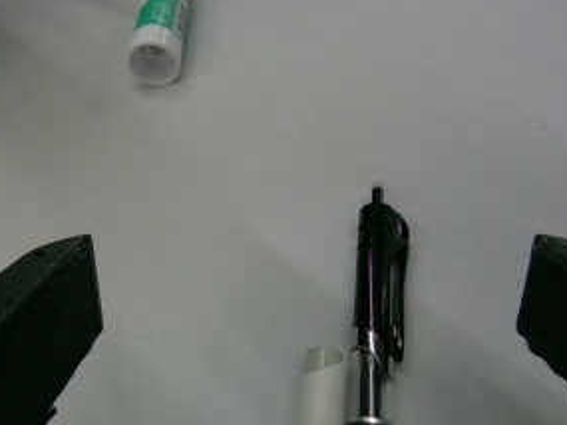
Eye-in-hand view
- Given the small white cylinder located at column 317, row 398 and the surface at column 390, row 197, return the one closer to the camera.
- the small white cylinder located at column 317, row 398
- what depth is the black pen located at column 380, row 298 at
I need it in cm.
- 12.8 cm
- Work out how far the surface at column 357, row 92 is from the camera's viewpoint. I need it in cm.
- 19.1 cm
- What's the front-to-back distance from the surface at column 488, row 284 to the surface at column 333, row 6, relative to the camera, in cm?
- 9.9 cm
